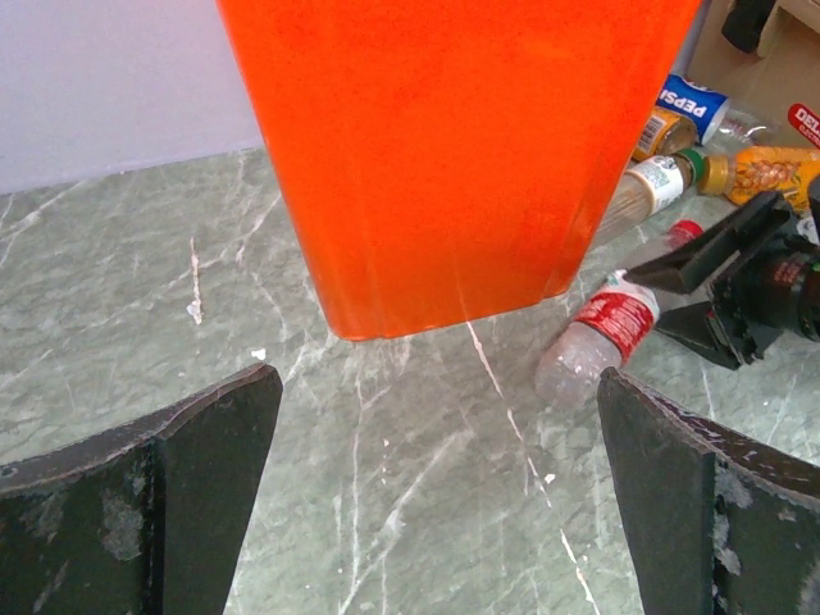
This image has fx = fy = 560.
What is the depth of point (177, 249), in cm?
52.8
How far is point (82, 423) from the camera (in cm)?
42.7
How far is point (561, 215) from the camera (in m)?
0.41
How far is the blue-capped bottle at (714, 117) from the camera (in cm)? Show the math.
Physical size ~ 5.4 cm
Endpoints: (700, 141), (727, 97)
Size in pixels = sqrt((727 - 700)**2 + (141 - 97)**2) = 52 px
Depth = focal length * physical size / size in pixels = 560 * 5.4 / 52 = 58.2 cm
